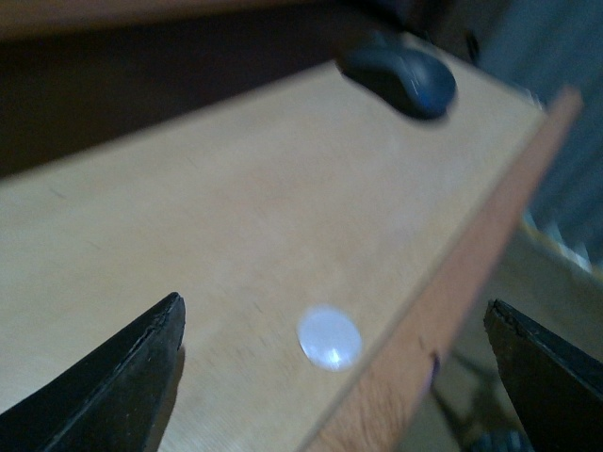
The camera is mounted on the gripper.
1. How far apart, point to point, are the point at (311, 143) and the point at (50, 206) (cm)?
14.5 cm
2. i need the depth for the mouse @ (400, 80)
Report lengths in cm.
28.9 cm
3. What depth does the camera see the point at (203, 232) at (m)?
0.164 m
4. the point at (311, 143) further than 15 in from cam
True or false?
false
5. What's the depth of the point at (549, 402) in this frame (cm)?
7.9 cm
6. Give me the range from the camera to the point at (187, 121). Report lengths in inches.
8.7 in
